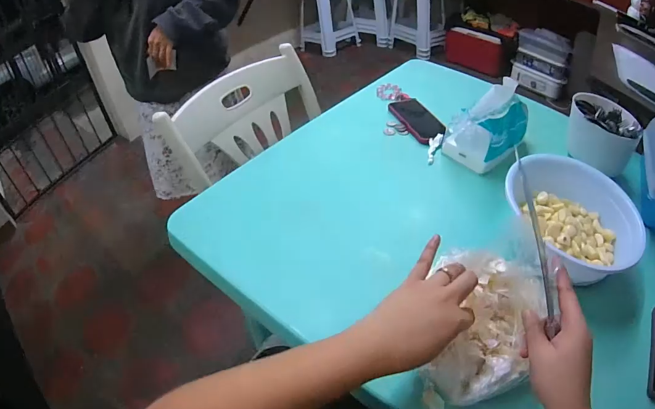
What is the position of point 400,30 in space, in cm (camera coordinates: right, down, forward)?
(62.6, -146.7, 289.9)

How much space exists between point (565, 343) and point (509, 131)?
0.522 m

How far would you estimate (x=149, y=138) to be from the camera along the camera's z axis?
1.130 meters

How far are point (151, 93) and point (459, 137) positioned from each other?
83.7cm

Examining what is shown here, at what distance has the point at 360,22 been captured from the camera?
294.8cm

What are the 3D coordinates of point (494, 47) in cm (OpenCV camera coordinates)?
(116.6, -112.4, 230.4)

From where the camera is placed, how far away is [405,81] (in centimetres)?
96.9

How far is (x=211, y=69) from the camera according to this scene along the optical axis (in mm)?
978

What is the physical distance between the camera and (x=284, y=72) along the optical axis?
3.060ft

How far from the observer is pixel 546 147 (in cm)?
73.6

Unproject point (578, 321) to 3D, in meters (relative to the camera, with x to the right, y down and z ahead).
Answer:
(0.238, 0.096, 0.284)

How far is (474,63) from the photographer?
8.269 ft

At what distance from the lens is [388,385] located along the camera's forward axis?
38.7cm

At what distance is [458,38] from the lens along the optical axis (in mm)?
2447
